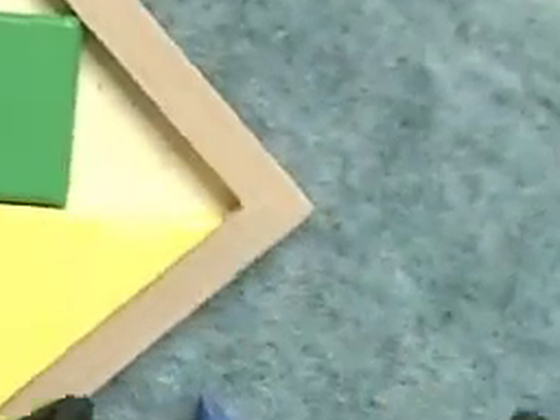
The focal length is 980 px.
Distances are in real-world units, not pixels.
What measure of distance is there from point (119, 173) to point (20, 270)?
0.03 metres

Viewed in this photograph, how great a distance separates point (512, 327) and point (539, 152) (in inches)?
1.39

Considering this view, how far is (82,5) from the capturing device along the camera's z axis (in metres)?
0.18

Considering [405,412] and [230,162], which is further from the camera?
[405,412]

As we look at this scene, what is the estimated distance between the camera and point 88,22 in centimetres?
17.9

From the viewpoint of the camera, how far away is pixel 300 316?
0.657ft

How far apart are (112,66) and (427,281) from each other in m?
0.07

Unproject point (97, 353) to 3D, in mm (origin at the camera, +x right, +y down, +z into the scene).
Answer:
(-35, 28, 188)

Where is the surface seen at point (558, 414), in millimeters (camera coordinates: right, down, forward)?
(56, 42, 208)

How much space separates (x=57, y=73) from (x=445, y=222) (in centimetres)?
8.1

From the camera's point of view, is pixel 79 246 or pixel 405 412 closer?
pixel 79 246

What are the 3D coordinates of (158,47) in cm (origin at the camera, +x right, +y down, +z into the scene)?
(-2.2, -3.0, 18.1)

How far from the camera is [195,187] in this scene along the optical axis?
0.621 ft

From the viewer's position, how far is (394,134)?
0.20 m

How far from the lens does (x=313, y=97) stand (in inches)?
7.64

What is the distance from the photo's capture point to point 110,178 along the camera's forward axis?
0.620 ft

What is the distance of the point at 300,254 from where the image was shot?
0.20m

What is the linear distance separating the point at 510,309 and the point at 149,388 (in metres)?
0.07

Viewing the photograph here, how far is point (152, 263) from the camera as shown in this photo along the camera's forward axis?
185 mm

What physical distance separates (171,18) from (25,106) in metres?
0.03
